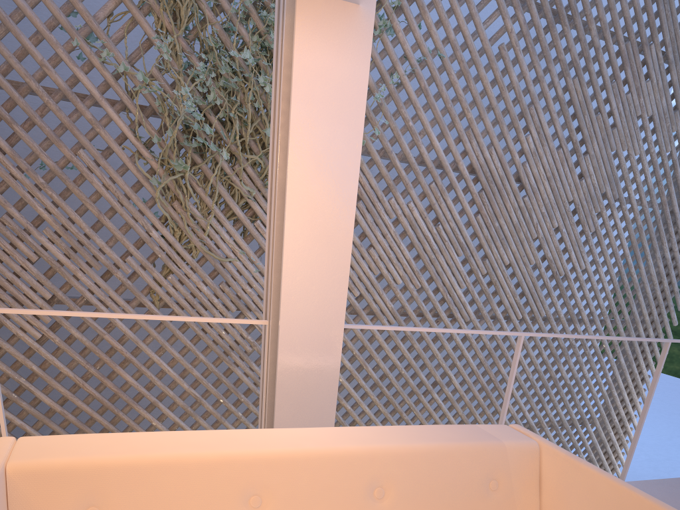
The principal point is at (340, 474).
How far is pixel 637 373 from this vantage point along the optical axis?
4239mm

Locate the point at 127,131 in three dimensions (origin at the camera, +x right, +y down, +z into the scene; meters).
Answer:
(-0.86, -1.38, 2.20)

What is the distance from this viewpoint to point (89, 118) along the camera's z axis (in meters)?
2.13

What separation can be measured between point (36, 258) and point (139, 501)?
1.93 m

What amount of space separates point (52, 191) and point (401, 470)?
2.06 metres

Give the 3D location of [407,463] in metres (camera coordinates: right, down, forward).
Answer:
(0.12, -0.02, 0.98)

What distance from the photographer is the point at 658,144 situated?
3449mm

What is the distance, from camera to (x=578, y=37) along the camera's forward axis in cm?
297

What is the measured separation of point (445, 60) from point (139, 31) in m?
1.87

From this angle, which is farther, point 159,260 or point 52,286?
point 159,260

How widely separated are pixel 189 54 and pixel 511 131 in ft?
9.58

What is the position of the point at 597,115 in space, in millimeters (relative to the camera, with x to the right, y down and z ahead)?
(1485, -2071, 3154)

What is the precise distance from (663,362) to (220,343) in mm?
1912

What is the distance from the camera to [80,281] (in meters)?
3.62

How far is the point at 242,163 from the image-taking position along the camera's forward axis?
94.8 inches

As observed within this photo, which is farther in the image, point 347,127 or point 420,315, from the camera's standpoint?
point 420,315

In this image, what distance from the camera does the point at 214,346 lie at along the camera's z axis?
2.70 meters

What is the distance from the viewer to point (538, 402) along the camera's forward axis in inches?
156

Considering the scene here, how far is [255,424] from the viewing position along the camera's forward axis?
3.04 metres

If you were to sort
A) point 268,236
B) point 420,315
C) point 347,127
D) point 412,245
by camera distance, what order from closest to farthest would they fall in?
point 347,127 < point 268,236 < point 412,245 < point 420,315

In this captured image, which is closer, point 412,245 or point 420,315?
point 412,245

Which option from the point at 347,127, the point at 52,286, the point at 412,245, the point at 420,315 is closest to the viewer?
the point at 347,127

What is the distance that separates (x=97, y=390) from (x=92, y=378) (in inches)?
57.0
